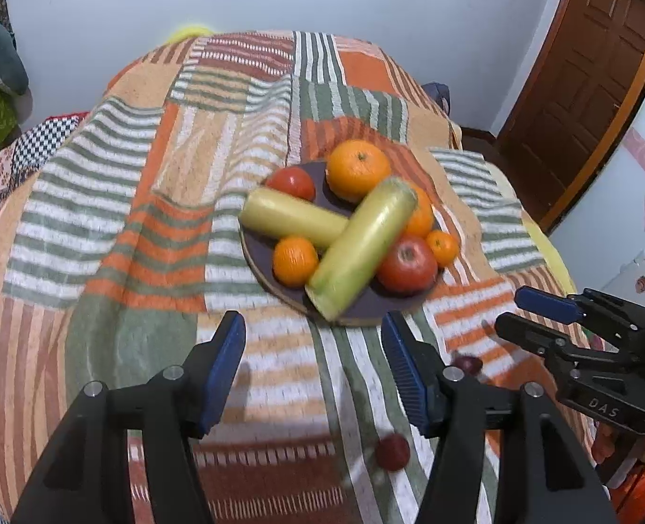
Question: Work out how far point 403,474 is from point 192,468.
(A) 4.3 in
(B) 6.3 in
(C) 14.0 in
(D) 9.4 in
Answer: B

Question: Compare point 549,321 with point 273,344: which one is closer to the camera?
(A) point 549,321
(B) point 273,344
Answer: B

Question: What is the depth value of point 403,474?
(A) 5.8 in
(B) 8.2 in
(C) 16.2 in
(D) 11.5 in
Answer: A

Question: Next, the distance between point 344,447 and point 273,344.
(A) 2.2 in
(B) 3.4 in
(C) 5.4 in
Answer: B

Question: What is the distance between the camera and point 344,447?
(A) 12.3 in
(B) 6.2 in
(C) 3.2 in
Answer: B

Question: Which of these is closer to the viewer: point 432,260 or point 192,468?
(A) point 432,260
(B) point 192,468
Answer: B

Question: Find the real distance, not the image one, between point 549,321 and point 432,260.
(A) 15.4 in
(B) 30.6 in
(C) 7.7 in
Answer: C

